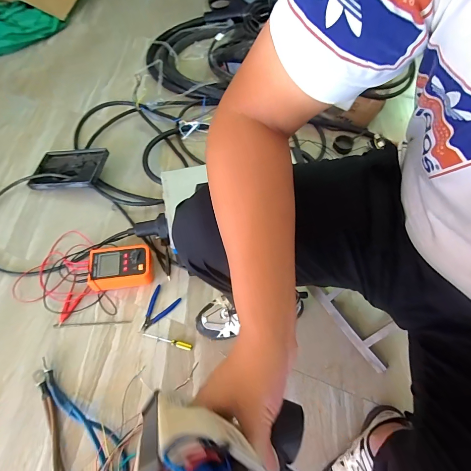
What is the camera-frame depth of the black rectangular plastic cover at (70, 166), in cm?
100.9
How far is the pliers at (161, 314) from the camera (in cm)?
79.7
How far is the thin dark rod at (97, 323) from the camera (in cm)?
77.8
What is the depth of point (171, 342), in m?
0.745
